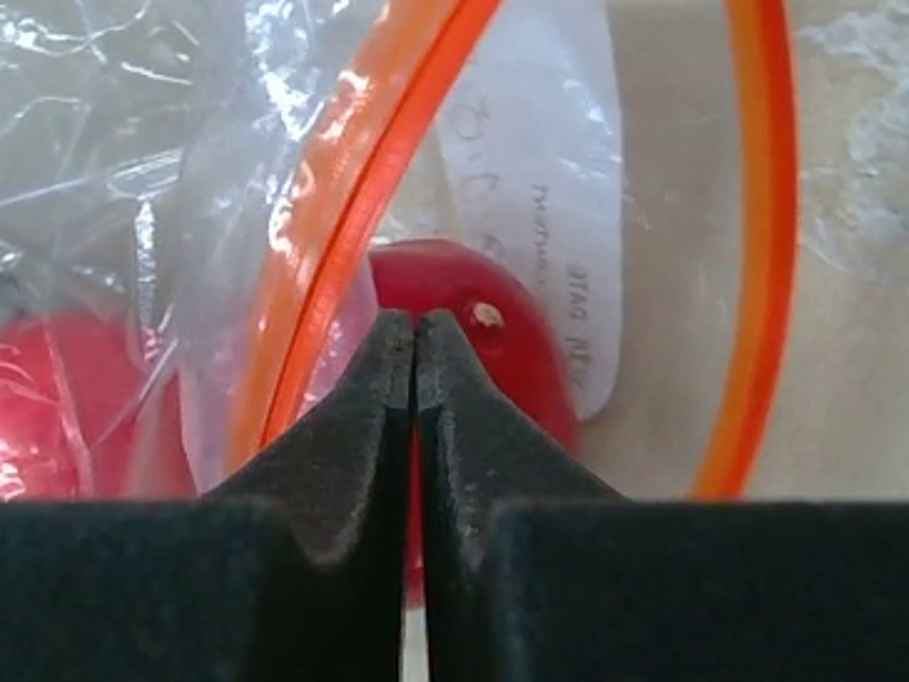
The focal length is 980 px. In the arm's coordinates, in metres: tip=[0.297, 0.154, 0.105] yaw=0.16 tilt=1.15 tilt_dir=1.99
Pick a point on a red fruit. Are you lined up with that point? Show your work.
Red fruit: at (424, 275)
Where the gripper would land if it went straight down: (554, 348)
Error right in the image ≈ -0.020 m
Error up in the image ≈ 0.014 m
Image right, in the arm's axes = (cos(yaw), sin(yaw)) = (cos(0.16), sin(0.16)) = (0.987, 0.159)
Image up, in the arm's axes = (-sin(yaw), cos(yaw)) = (-0.159, 0.987)
Move = error right × image right + error up × image up = -0.020 × (0.987, 0.159) + 0.014 × (-0.159, 0.987) = (-0.022, 0.011) m
Goal = tip + move = (0.297, 0.154) + (-0.022, 0.011) = (0.275, 0.165) m
Distance to move = √((-0.022)² + 0.011²) = 0.025 m
Lined up (within 0.02 m)? 0.025 ≥ 0.02, so no
